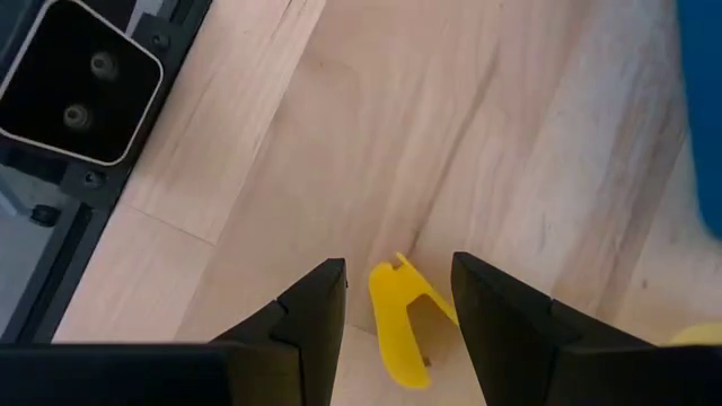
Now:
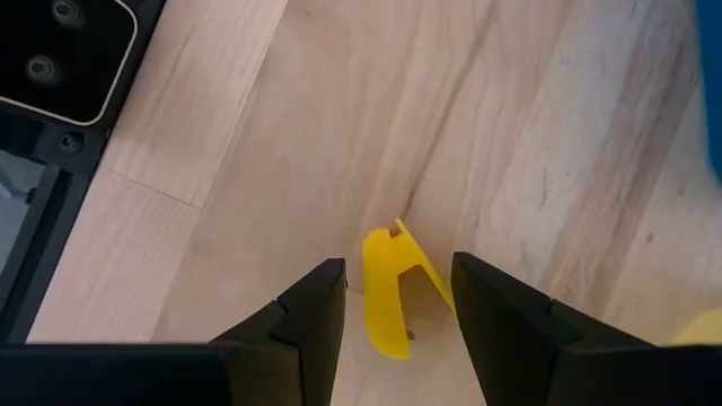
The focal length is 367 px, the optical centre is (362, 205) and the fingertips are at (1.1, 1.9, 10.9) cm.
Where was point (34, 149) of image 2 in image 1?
[59, 184]
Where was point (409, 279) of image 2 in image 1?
[417, 309]
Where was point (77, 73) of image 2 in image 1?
[105, 119]
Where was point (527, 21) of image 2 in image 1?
[526, 78]
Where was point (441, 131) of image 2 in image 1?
[445, 176]
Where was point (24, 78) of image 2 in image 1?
[61, 123]
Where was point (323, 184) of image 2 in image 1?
[331, 223]
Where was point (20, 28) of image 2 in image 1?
[62, 81]
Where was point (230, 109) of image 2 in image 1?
[246, 150]
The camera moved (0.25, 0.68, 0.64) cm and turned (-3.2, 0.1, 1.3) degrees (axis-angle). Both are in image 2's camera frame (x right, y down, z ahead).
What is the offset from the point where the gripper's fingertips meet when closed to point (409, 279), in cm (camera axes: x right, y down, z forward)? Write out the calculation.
In image 1: (417, 309)
Lens distortion: small
With the camera's turn undone = (417, 309) rotated by (3.2, -0.1, -1.3) degrees = (418, 286)
Disparity in x = 418 - 409 = 9 px, too small to triangulate
Estimated depth: about 12.1 cm
Right of the camera = (x - centre x) * depth / focal length = (409 - 362) * 12.1 / 367 = 1.5 cm
Down from the camera = (y - centre y) * depth / focal length = (279 - 205) * 12.1 / 367 = 2.4 cm
Offset = (right, down, depth) - fingertips = (1.5, 2.4, 12.1) - (1.1, 1.9, 10.9) = (0.4, 0.5, 1.2) cm
Between the fingers? maybe
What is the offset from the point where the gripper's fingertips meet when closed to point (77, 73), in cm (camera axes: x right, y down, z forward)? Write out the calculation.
In image 1: (105, 119)
Lens distortion: small
With the camera's turn undone = (105, 119) rotated by (3.2, -0.1, -1.3) degrees = (98, 103)
Disparity in y = 103 - 73 = 30 px
Pixels from centre = 103 - 205 = -102 px
Depth = (focal length * move down - pixels from centre * move ahead) / disparity = (367 * 0.68 - (-102) * 0.64) / 30 = (249.56 - (-65.28)) / 30 = 314.84 / 30 = 10.5 cm
Right of the camera = (x - centre x) * depth / focal length = (77 - 362) * 10.5 / 367 = -8.2 cm
Down from the camera = (y - centre y) * depth / focal length = (73 - 205) * 10.5 / 367 = -3.8 cm
Offset = (right, down, depth) - fingertips = (-8.2, -3.8, 10.5) - (1.1, 1.9, 10.9) = (-9.3, -5.7, -0.4) cm
Between the fingers? no
